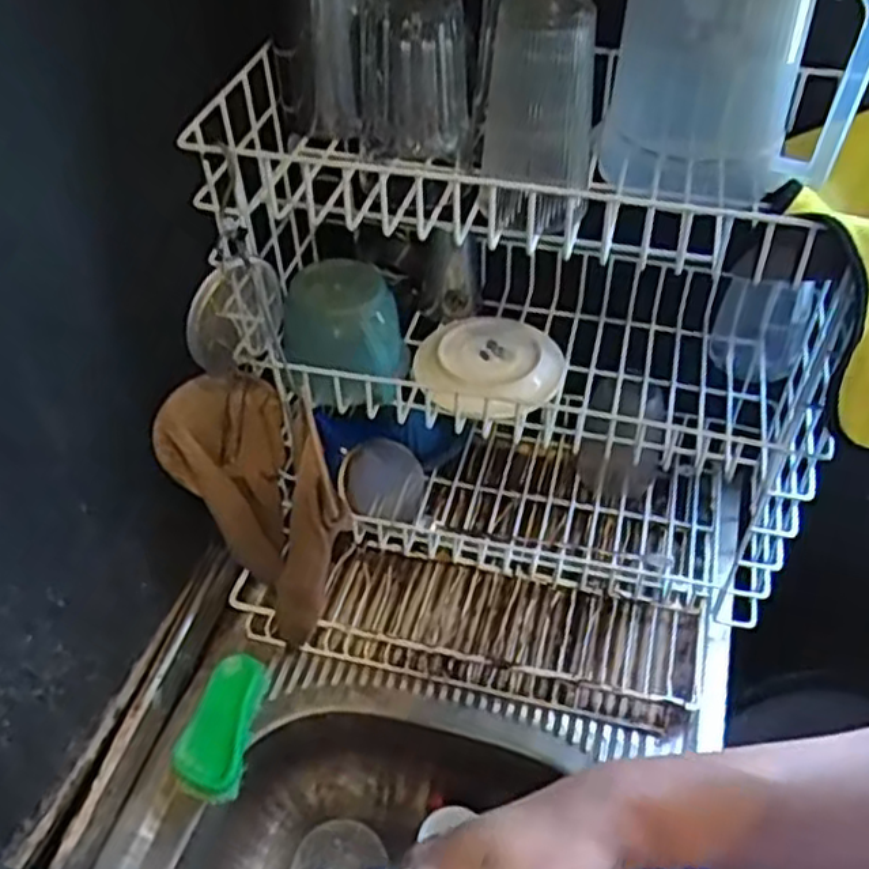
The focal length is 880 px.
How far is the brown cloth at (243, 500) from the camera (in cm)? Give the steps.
Edge pixels: (171, 392), (322, 610)
Real span ≈ 23.4 cm
Span in pixels = √((322 - 171)² + (610 - 392)²) = 265 px
Depth = focal length · real span / span in pixels = 880 · 23.4 / 265 = 77.7 cm
